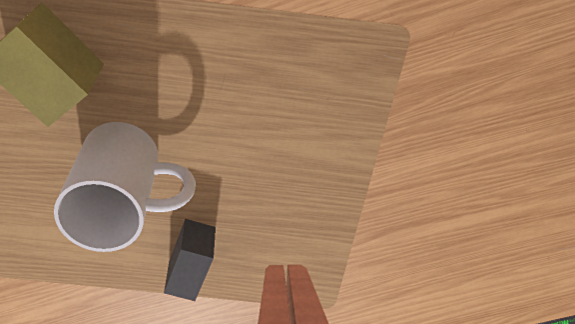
Which way to the block at 43,65 from the tool tip, left or right?
Left
Distance, please: fingertips to the mug at 123,170. Roughly is fine. Don't use digits.
Three hundred fifty-two millimetres
Distance from the jaw tips to the block at 43,65 along the approach axis? Roughly is fine. Don't use digits.
Three hundred five millimetres
distance left right from fingers to the block at 190,260? Roughly is fine. Don't use digits.
Left by forty-seven millimetres
Distance from the jaw tips to the block at 190,260 along the approach axis? Roughly is fine. Don't use digits.
Three hundred nineteen millimetres
Left or right of the gripper: the spot at 394,13?
Right
Estimate how far from the lens the spot at 394,13 is. Roughly is fine. Don't use digits.
Four hundred fifty-two millimetres
